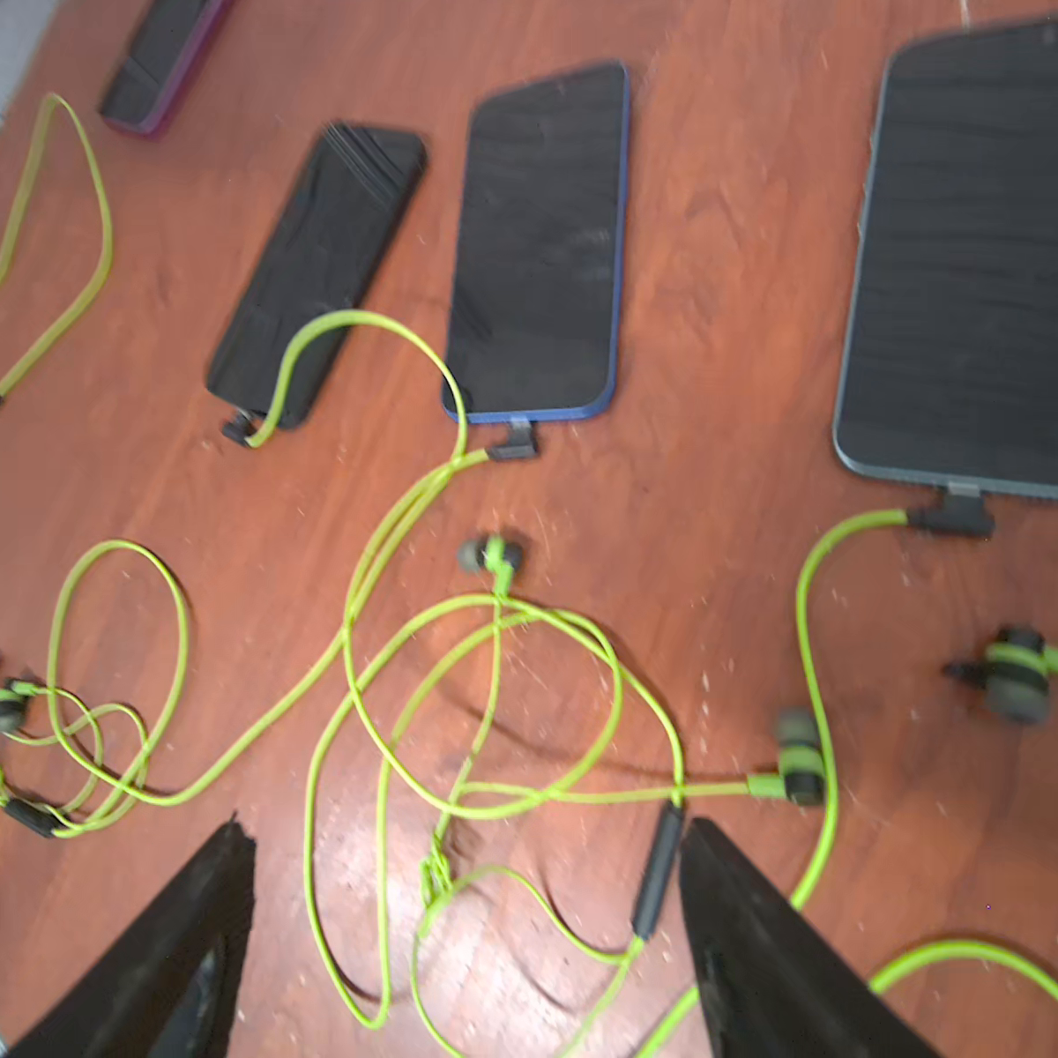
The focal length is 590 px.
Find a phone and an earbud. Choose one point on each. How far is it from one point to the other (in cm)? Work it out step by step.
Phone: pixel (535, 299), depth ≈ 23.6 cm
Earbud: pixel (793, 729), depth ≈ 17.0 cm
Difference across the image ≈ 15.3 cm
Depth difference = 23.6 - 17.0 = 6.6 cm
Straight-line distance = √(difference across the image² + depth difference²) = √(15.3² + 6.6²) = 16.7 cm
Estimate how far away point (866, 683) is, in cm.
17.2
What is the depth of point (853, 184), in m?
0.205
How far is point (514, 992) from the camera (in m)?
0.188
